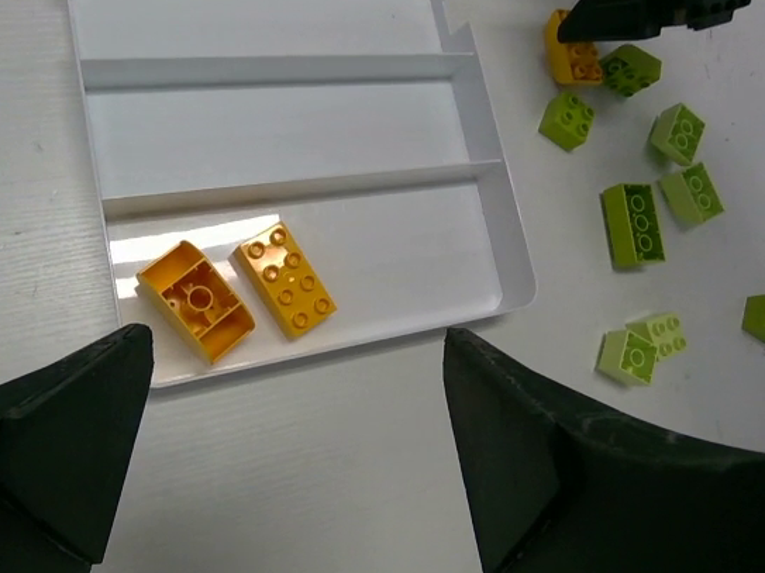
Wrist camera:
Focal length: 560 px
answer left or right: which way must the small lime brick at pixel (568, 120) move to be horizontally centred in the image?
left

Which horizontal direction in the frame leads the white tray at pixel (271, 80) to the small lime brick at pixel (568, 120)?
right

For grasp planning: is the width of the small lime brick at pixel (568, 120) less than 2.1 cm?
nope

